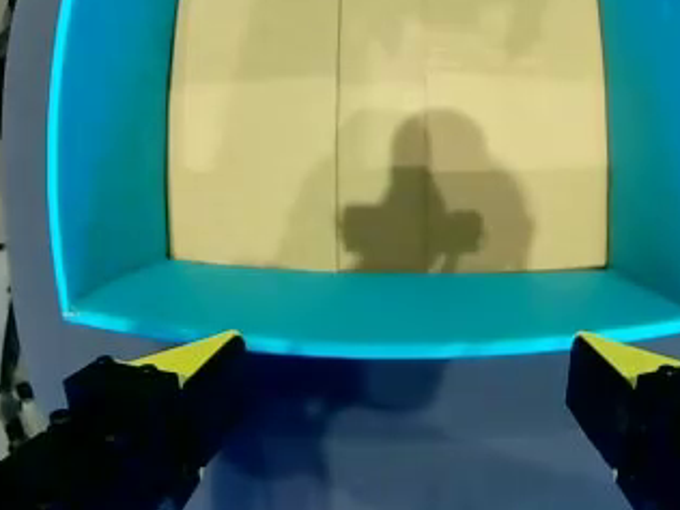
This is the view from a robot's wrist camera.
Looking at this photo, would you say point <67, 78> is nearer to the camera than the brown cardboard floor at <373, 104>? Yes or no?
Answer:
Yes.
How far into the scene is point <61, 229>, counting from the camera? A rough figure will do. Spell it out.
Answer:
Nine inches.
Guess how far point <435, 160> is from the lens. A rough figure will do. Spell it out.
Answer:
Thirteen inches.
